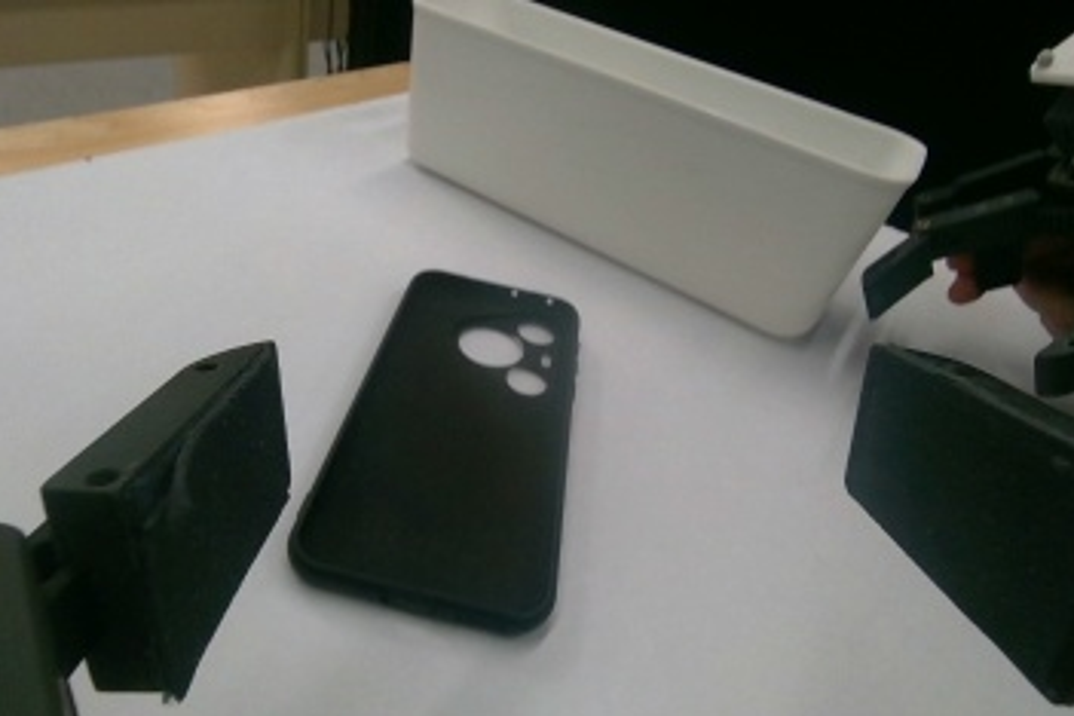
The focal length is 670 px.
**Question:** What's the z-distance of the phone case @ column 429, row 527 from the camera? Report lengths in centimeters. Roughly is fine. Reply in plain English.
**Answer:** From where the picture was taken, the phone case @ column 429, row 527 is about 21cm away.

**Question:** Please work out how wide the phone case @ column 429, row 527 is. Report lengths in centimeters. Roughly is fine. Reply in plain English.
**Answer:** The phone case @ column 429, row 527 has a width of 8cm.

